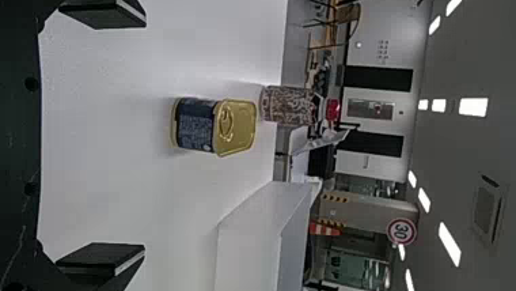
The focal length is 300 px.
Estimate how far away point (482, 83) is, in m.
4.374
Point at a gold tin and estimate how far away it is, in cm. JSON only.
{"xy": [234, 112], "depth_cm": 30.5}
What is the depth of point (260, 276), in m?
0.400
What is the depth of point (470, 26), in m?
5.132
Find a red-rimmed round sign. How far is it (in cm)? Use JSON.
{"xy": [402, 231], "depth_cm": 465.2}
